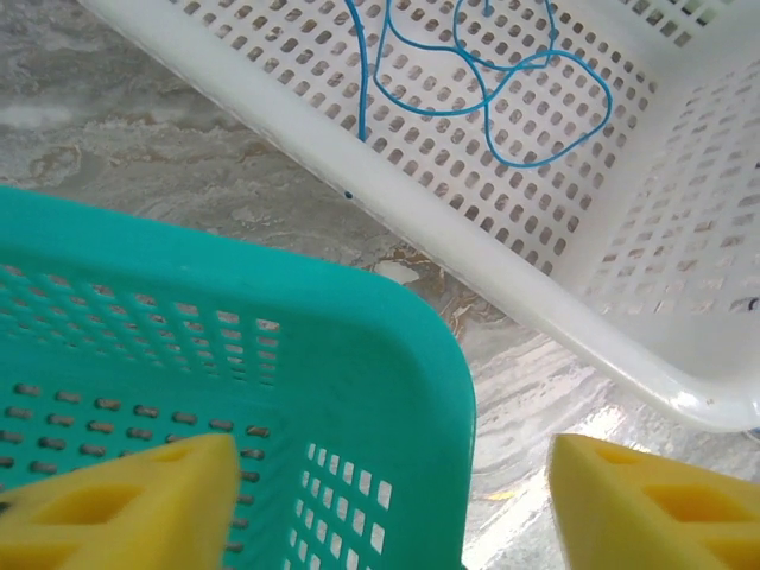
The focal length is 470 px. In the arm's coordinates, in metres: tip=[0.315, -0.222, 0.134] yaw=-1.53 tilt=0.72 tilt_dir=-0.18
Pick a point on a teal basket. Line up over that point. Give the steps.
Teal basket: at (149, 333)
Going straight down, the gripper lands at: (366, 446)
Offset right in the image ≈ -0.065 m
Offset up in the image ≈ 0.033 m
Image right, in the arm's axes = (cos(yaw), sin(yaw)) = (cos(-1.53), sin(-1.53)) = (0.041, -0.999)
Image up, in the arm's axes = (-sin(yaw), cos(yaw)) = (0.999, 0.041)
Move = offset right × image right + offset up × image up = -0.065 × (0.041, -0.999) + 0.033 × (0.999, 0.041) = (0.030, 0.066) m
Target = tip + move = (0.315, -0.222) + (0.030, 0.066) = (0.345, -0.156) m
Length of the move = √(0.030² + 0.066²) = 0.072 m
Lined up to begin with (within 0.02 m)? 0.072 ≥ 0.02, so no
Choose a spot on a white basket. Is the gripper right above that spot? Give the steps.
White basket: at (639, 225)
Going straight down, the gripper lands at: (366, 446)
Offset right in the image ≈ 0.140 m
Offset up in the image ≈ 0.096 m
Image right, in the arm's axes = (cos(yaw), sin(yaw)) = (cos(-1.53), sin(-1.53)) = (0.041, -0.999)
Image up, in the arm's axes = (-sin(yaw), cos(yaw)) = (0.999, 0.041)
Move = offset right × image right + offset up × image up = 0.140 × (0.041, -0.999) + 0.096 × (0.999, 0.041) = (0.102, -0.136) m
Target = tip + move = (0.315, -0.222) + (0.102, -0.136) = (0.417, -0.358) m
Length of the move = √(0.102² + (-0.136)²) = 0.170 m
Lined up (within 0.02 m)? 0.170 ≥ 0.02, so no
